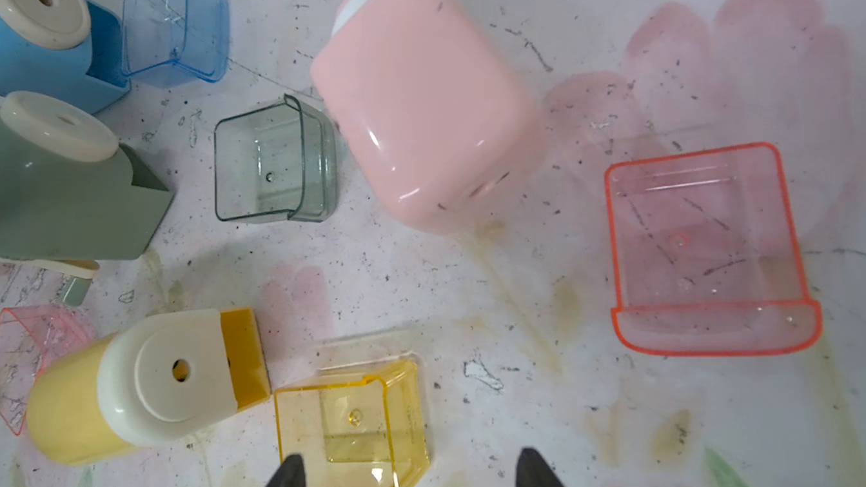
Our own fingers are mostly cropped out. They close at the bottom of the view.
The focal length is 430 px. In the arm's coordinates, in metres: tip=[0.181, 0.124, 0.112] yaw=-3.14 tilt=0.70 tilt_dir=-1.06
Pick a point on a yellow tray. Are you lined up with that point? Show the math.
Yellow tray: pixel (352, 429)
Spot straight below the gripper: (497, 386)
Error right in the picture ≈ -0.072 m
Error up in the picture ≈ -0.025 m
Picture right, in the arm's axes = (cos(yaw), sin(yaw)) = (cos(-3.14), sin(-3.14)) = (-1.000, -0.002)
Picture up, in the arm's axes = (-sin(yaw), cos(yaw)) = (0.002, -1.000)
Move = error right × picture right + error up × picture up = -0.072 × (-1.000, -0.002) + (-0.025) × (0.002, -1.000) = (0.072, 0.025) m
Target = tip + move = (0.181, 0.124) + (0.072, 0.025) = (0.253, 0.149) m
Length of the move = √(0.072² + 0.025²) = 0.076 m
Lined up (within 0.02 m)? 0.076 ≥ 0.02, so no
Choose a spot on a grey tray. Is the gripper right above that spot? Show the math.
Grey tray: pixel (271, 168)
Spot straight below the gripper: (497, 386)
Error right in the picture ≈ -0.124 m
Error up in the picture ≈ 0.101 m
Picture right, in the arm's axes = (cos(yaw), sin(yaw)) = (cos(-3.14), sin(-3.14)) = (-1.000, -0.002)
Picture up, in the arm's axes = (-sin(yaw), cos(yaw)) = (0.002, -1.000)
Move = error right × picture right + error up × picture up = -0.124 × (-1.000, -0.002) + 0.101 × (0.002, -1.000) = (0.124, -0.101) m
Target = tip + move = (0.181, 0.124) + (0.124, -0.101) = (0.305, 0.023) m
Length of the move = √(0.124² + (-0.101)²) = 0.160 m
Lined up (within 0.02 m)? 0.160 ≥ 0.02, so no
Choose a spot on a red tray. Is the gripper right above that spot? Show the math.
Red tray: pixel (710, 246)
Spot straight below the gripper: (497, 386)
Error right in the picture ≈ 0.081 m
Error up in the picture ≈ 0.055 m
Picture right, in the arm's axes = (cos(yaw), sin(yaw)) = (cos(-3.14), sin(-3.14)) = (-1.000, -0.002)
Picture up, in the arm's axes = (-sin(yaw), cos(yaw)) = (0.002, -1.000)
Move = error right × picture right + error up × picture up = 0.081 × (-1.000, -0.002) + 0.055 × (0.002, -1.000) = (-0.081, -0.055) m
Target = tip + move = (0.181, 0.124) + (-0.081, -0.055) = (0.100, 0.069) m
Length of the move = √((-0.081)² + (-0.055)²) = 0.098 m
Lined up (within 0.02 m)? 0.098 ≥ 0.02, so no
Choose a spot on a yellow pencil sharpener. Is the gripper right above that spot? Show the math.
Yellow pencil sharpener: pixel (129, 397)
Spot straight below the gripper: (497, 386)
Error right in the picture ≈ -0.117 m
Error up in the picture ≈ 0.001 m
Picture right, in the arm's axes = (cos(yaw), sin(yaw)) = (cos(-3.14), sin(-3.14)) = (-1.000, -0.002)
Picture up, in the arm's axes = (-sin(yaw), cos(yaw)) = (0.002, -1.000)
Move = error right × picture right + error up × picture up = -0.117 × (-1.000, -0.002) + 0.001 × (0.002, -1.000) = (0.117, -0.001) m
Target = tip + move = (0.181, 0.124) + (0.117, -0.001) = (0.298, 0.123) m
Length of the move = √(0.117² + (-0.001)²) = 0.117 m
Lined up (within 0.02 m)? 0.117 ≥ 0.02, so no
